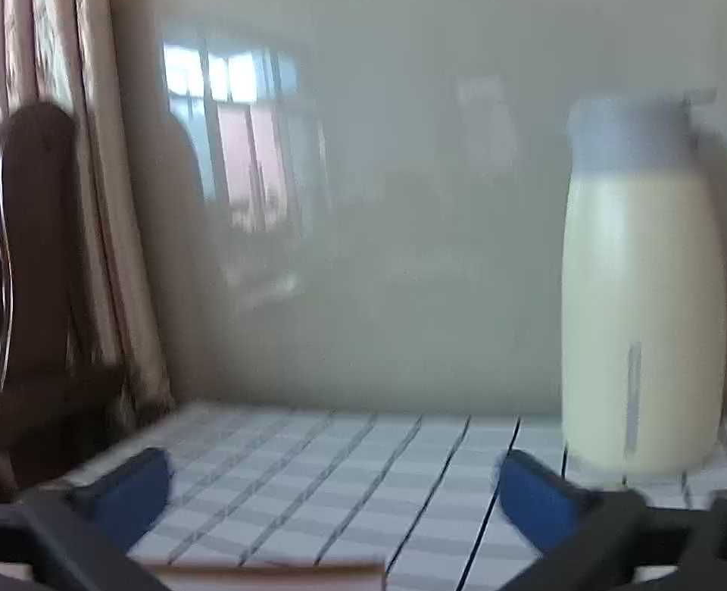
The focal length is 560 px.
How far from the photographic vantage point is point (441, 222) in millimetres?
544

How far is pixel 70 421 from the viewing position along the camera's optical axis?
588mm

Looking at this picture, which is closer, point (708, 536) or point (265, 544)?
point (708, 536)

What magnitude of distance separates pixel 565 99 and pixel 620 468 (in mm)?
323

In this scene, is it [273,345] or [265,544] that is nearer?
[265,544]

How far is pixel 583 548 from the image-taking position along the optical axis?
7.0 centimetres

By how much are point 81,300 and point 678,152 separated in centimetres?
66.3

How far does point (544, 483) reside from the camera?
0.11m

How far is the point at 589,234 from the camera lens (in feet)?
1.23

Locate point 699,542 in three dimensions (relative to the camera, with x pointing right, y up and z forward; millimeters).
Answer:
(51, -36, 68)

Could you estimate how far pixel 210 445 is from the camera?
1.738 feet

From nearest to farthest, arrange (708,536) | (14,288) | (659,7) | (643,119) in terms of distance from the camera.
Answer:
(708,536)
(643,119)
(659,7)
(14,288)

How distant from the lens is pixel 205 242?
2.152ft

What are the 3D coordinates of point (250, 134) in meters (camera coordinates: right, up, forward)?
(-0.125, 0.181, 0.609)

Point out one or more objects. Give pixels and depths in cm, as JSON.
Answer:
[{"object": "cream thermos jug", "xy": [641, 294], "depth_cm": 35.2}, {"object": "checked tablecloth", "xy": [350, 476], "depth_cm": 44.6}]

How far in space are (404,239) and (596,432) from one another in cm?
27.0

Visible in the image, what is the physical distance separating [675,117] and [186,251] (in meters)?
0.55

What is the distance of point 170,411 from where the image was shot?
69.7cm
